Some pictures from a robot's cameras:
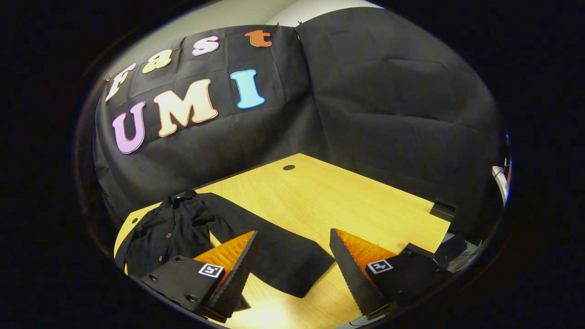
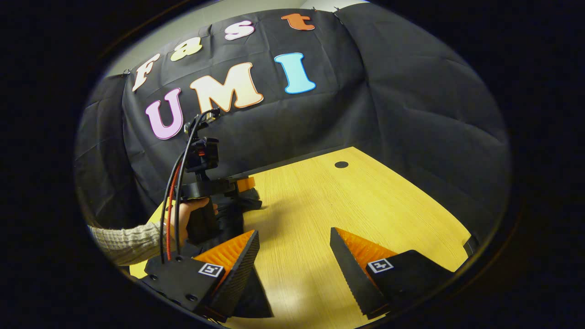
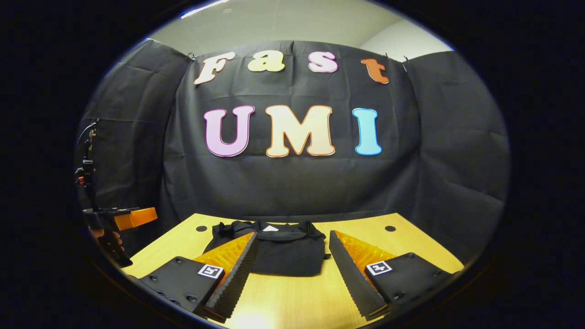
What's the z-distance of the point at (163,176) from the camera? 817mm
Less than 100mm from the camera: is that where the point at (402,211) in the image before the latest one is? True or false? False
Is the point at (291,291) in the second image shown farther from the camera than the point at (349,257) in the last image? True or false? True
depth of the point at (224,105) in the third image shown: 736mm
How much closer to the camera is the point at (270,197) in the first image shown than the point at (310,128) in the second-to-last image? 308mm
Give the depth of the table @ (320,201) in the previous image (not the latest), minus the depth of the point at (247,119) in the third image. -318mm
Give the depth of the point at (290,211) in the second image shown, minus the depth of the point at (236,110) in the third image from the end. -336mm
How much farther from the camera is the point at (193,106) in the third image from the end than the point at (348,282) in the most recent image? 544mm
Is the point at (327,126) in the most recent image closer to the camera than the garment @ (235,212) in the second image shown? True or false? False
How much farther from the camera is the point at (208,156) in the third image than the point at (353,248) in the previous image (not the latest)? 673mm
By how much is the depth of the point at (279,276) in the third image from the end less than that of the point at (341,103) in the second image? 508mm
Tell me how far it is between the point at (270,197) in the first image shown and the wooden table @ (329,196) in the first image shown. 178mm
